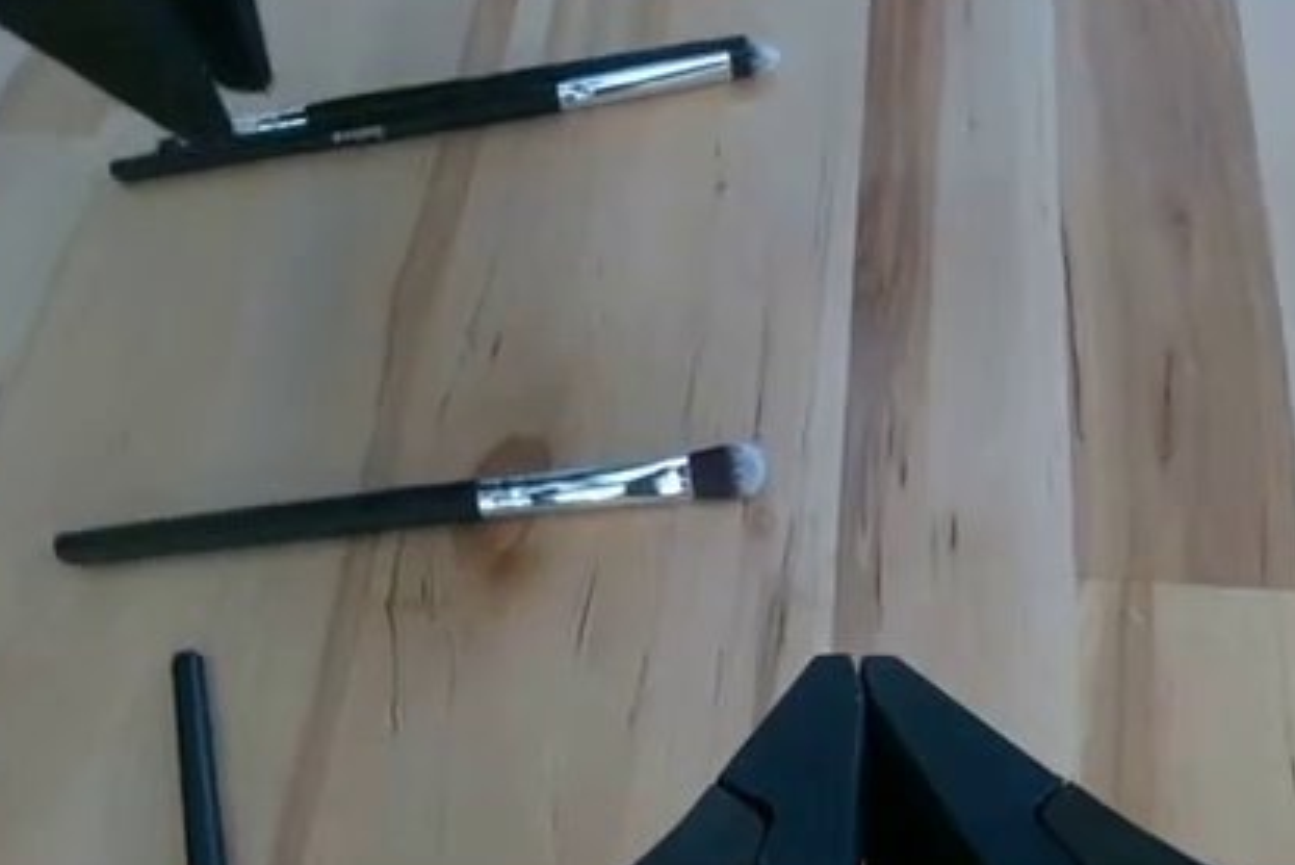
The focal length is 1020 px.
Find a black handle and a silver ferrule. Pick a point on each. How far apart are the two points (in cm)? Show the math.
Black handle: pixel (397, 507), depth ~ 19.4 cm
Silver ferrule: pixel (619, 485), depth ~ 19.7 cm
Difference in the image plane ~ 4.2 cm
Depth difference = 19.7 - 19.4 = 0.3 cm
Total distance = sqrt(difference in the image plane**2 + depth difference**2) = sqrt(4.2**2 + 0.3**2) = 4.2 cm
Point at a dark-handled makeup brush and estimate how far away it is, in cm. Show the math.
Location: (716, 473)
Opposite edges: (65, 559), (764, 467)
Span in pixels = sqrt((764 - 65)**2 + (559 - 467)**2) = 705 px
Real span ~ 13.6 cm
Depth = focal length * real span / span in pixels = 1020 * 13.6 / 705 = 19.7 cm
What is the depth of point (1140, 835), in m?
0.068
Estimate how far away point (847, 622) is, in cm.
18.5
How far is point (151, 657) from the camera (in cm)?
18.8
